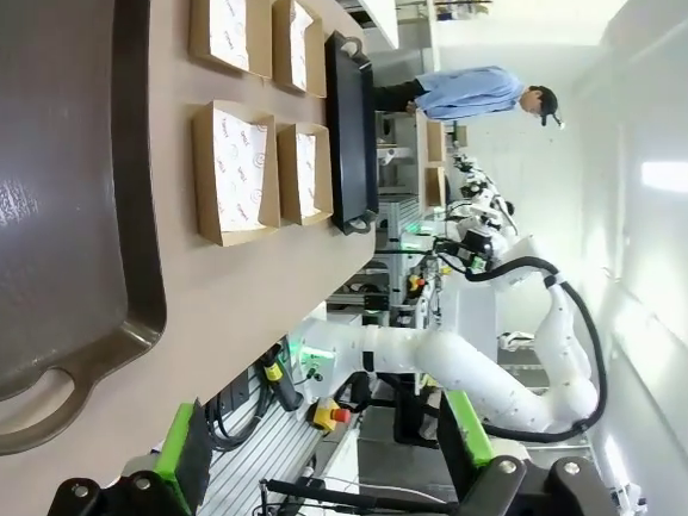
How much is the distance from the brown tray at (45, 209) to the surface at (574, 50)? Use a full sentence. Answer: The real-world distance between the brown tray at (45, 209) and the surface at (574, 50) is approximately 485.2 centimeters.
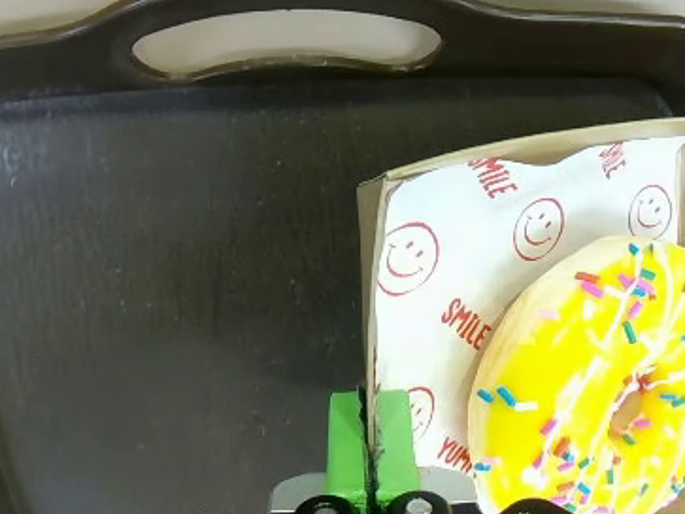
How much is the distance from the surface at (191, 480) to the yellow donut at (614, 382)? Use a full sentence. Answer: The real-world distance between the surface at (191, 480) and the yellow donut at (614, 382) is approximately 16.3 centimeters.
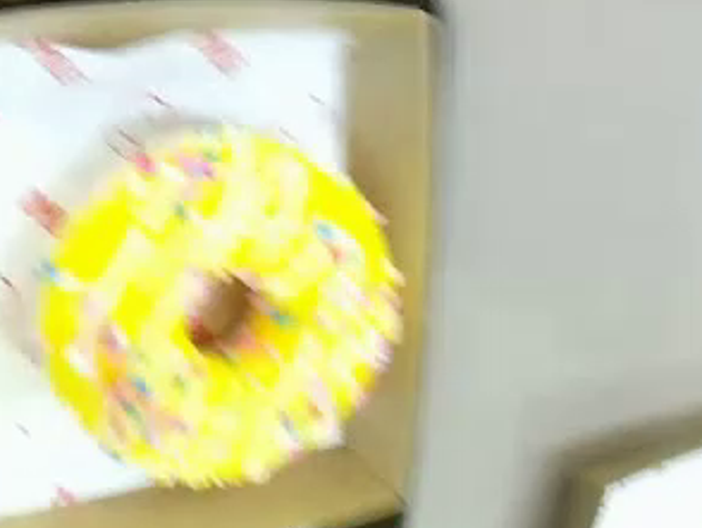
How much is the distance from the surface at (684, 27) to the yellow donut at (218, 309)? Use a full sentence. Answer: The real-world distance between the surface at (684, 27) and the yellow donut at (218, 309) is approximately 21.5 centimeters.
